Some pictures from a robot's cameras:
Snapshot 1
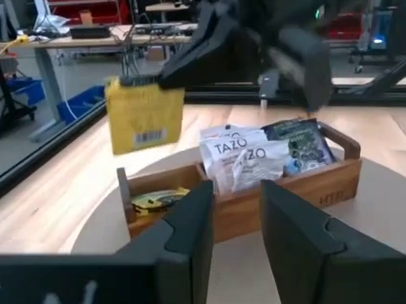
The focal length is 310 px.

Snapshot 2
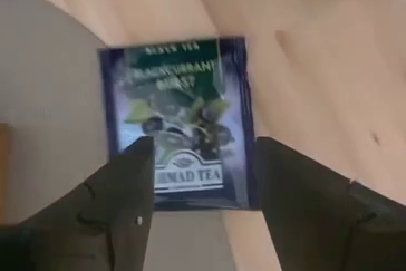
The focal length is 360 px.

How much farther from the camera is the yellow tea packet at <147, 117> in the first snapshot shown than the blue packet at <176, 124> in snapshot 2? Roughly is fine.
10 cm
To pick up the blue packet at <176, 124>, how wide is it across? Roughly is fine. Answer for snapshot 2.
6 cm
